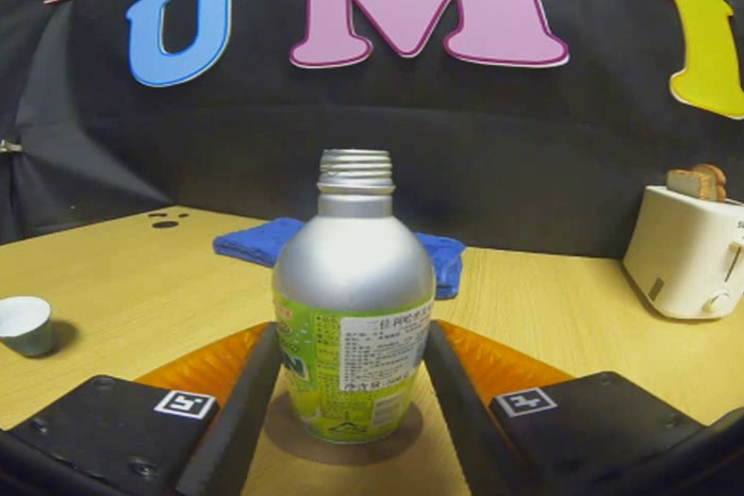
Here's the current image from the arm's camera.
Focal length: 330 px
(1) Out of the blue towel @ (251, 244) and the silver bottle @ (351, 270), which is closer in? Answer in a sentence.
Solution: Between the blue towel @ (251, 244) and the silver bottle @ (351, 270), the one that comes first in depth is the silver bottle.
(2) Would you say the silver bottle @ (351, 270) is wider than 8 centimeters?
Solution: no
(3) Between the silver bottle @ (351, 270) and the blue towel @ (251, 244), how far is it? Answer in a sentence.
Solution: The 3D distance between the blue towel @ (251, 244) and the silver bottle @ (351, 270) comes to 28.7 centimeters.
